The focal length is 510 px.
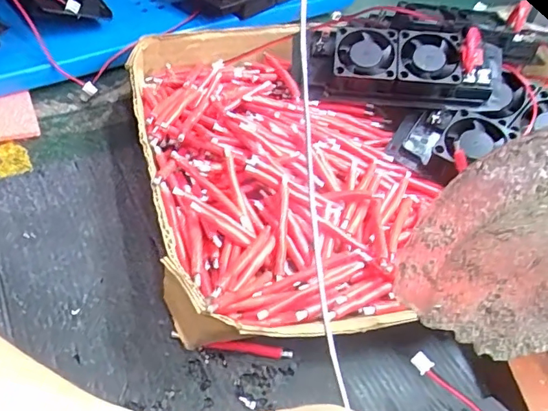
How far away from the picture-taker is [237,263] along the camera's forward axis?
246 millimetres

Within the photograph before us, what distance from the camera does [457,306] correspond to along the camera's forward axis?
21.4 centimetres

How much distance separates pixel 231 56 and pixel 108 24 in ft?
0.326

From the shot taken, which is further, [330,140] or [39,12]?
[39,12]

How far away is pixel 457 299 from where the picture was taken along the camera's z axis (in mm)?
211

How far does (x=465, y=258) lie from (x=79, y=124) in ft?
0.896

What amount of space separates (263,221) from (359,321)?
0.253ft

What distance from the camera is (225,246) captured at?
0.262 m

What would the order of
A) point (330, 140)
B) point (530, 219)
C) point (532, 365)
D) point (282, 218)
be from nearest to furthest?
point (530, 219) < point (532, 365) < point (282, 218) < point (330, 140)

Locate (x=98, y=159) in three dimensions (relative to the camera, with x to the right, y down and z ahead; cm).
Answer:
(-11.4, -3.0, 33.0)

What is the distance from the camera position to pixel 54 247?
28.1 centimetres

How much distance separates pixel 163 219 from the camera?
0.252 m

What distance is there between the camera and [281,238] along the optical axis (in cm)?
27.3

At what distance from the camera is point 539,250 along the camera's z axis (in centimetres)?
19.7

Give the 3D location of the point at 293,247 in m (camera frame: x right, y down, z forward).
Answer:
(0.010, 0.022, 0.272)

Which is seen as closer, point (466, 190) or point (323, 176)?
point (466, 190)

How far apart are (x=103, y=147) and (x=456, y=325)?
0.245m

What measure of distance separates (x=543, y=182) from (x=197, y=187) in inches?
7.02

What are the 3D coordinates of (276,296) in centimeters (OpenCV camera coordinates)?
(0.1, 4.5, 25.1)

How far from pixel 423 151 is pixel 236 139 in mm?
121

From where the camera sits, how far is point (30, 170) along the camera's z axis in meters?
0.318

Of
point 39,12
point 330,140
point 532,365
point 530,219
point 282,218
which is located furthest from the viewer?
point 39,12

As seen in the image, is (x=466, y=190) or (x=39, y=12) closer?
(x=466, y=190)
